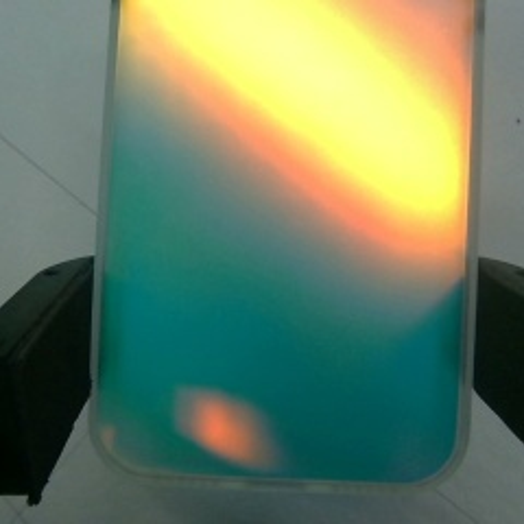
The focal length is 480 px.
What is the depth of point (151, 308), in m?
0.083
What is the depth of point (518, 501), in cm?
14.0
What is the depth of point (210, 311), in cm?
8.2
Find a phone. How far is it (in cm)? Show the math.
Pixel: (284, 278)
Edges: (99, 239), (472, 245)
Apparent size = sqrt((472 - 99)^2 + (245 - 239)^2) = 373 px
Actual size ≈ 6.4 cm
Distance from the camera = focal length * actual size / apparent size = 480 * 6.4 / 373 = 8.2 cm
